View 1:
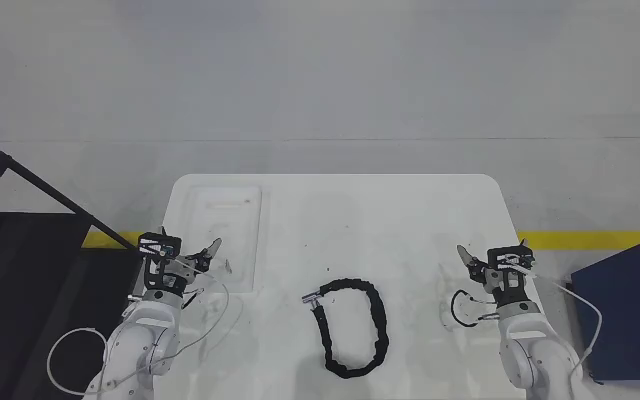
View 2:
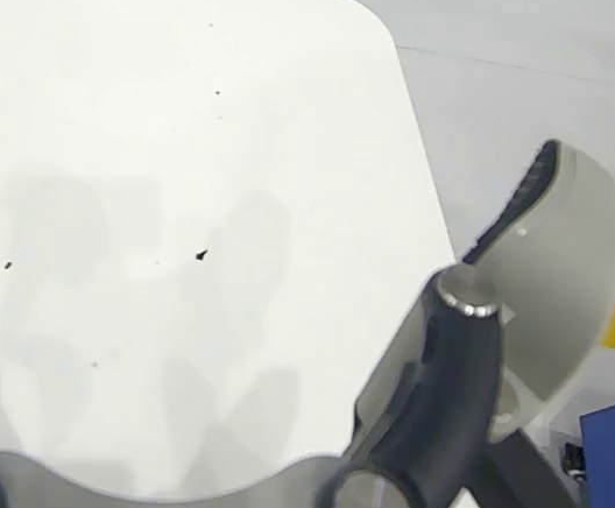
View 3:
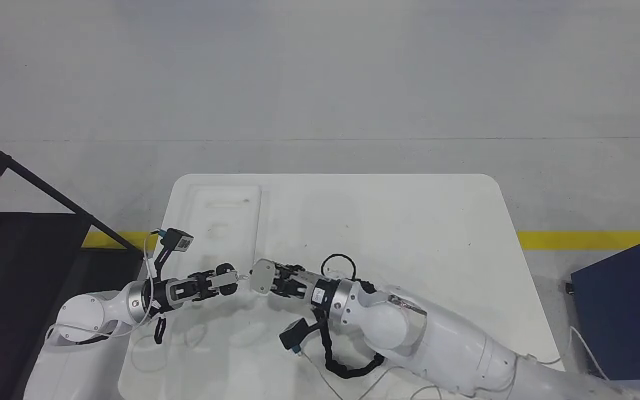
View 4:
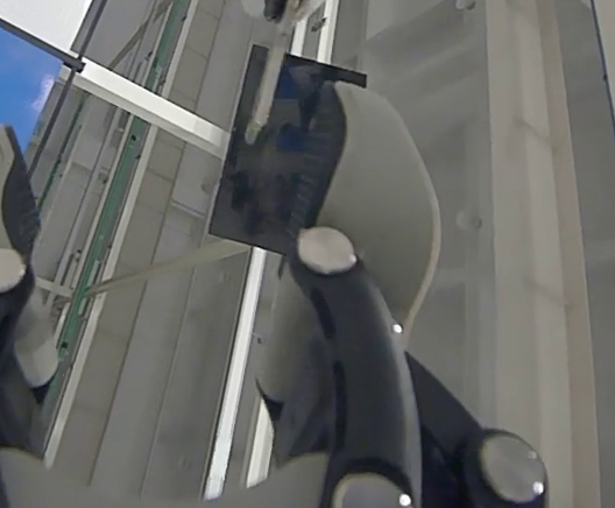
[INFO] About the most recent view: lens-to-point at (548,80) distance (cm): 438
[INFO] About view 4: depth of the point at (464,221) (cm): 444
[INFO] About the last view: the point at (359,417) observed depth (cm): 7
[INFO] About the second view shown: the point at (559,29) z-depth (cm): 170
